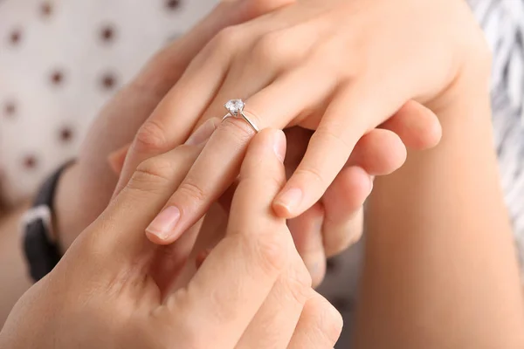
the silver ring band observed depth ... 328 millimetres
